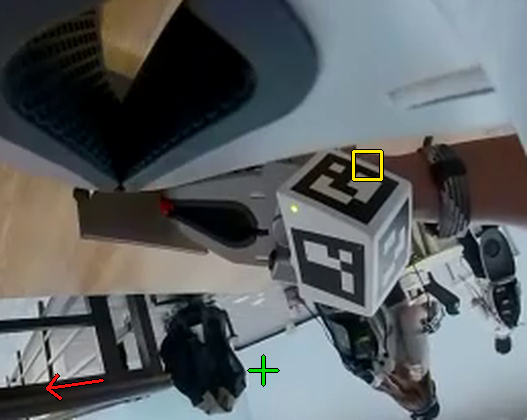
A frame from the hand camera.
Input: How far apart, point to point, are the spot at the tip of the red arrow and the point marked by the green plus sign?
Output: It comes to 18.1 feet.
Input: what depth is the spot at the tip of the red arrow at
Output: Roughly 1.5 feet.
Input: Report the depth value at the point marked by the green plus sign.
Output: The point marked by the green plus sign sits about 17.6 feet away.
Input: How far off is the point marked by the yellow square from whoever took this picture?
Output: 0.8 feet or so.
